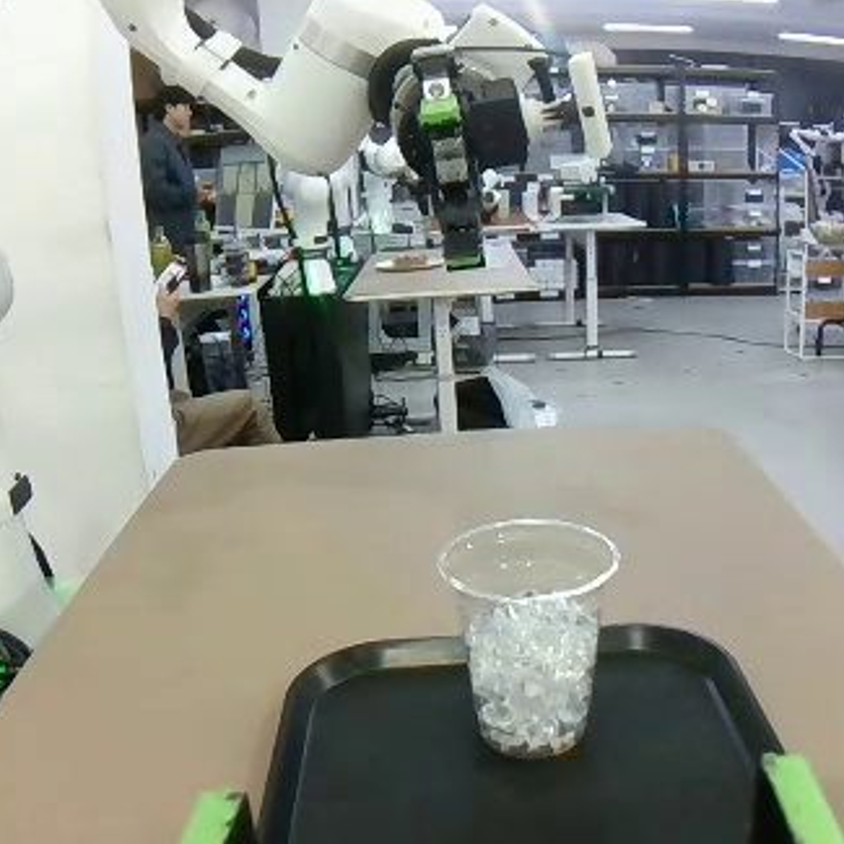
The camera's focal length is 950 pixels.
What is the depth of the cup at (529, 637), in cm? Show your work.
Physical span ≈ 12.1 cm
Edge pixels: (529, 520), (529, 757)
Apparent span = 757 - 520 = 237 px
Depth = focal length · physical span / apparent span = 950 · 12.1 / 237 = 48.5 cm
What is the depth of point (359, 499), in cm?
83.4
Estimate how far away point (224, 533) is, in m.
0.789
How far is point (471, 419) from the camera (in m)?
3.589
